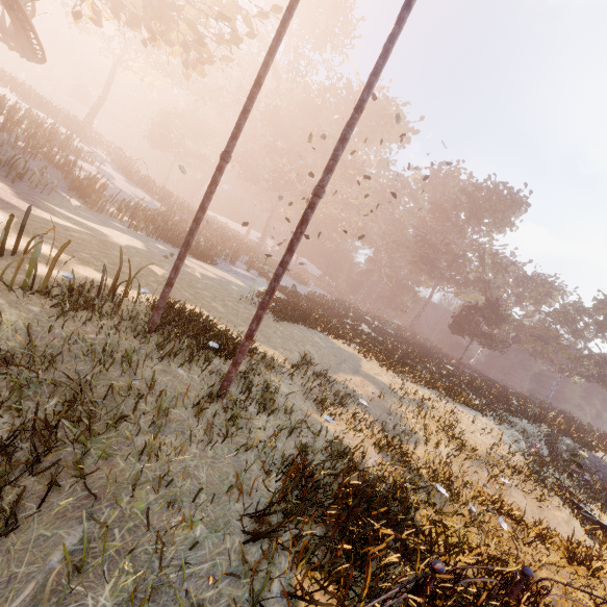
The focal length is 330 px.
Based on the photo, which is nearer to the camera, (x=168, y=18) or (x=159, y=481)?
(x=159, y=481)

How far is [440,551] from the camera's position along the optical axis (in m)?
4.81

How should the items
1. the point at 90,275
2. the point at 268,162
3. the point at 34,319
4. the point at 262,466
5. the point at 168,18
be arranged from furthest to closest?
1. the point at 268,162
2. the point at 168,18
3. the point at 90,275
4. the point at 34,319
5. the point at 262,466

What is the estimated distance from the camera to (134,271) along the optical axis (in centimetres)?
1109

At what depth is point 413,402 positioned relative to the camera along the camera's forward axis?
1307cm

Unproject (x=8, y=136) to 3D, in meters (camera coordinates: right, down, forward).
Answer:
(-15.82, -8.91, 18.03)

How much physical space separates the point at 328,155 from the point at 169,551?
174 ft

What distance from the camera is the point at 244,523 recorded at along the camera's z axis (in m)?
3.62

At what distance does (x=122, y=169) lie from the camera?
34.6m

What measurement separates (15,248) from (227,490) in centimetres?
747

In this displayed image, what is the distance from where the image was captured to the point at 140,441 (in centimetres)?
413

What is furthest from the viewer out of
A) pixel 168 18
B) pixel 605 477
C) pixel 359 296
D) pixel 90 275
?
pixel 359 296

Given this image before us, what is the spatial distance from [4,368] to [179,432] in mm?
2466

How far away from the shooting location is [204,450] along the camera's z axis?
4413 mm

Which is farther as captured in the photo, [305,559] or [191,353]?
[191,353]

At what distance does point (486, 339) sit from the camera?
3823 centimetres

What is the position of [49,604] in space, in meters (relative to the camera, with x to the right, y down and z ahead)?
(-2.05, 2.43, 2.65)

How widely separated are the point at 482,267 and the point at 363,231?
108 feet

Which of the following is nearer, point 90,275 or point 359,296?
point 90,275

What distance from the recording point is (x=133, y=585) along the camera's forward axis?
2797 millimetres

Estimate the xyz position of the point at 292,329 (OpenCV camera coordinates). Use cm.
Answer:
(-50, 114, 1430)

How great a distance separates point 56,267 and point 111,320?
363cm

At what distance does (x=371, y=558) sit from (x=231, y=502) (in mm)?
1789
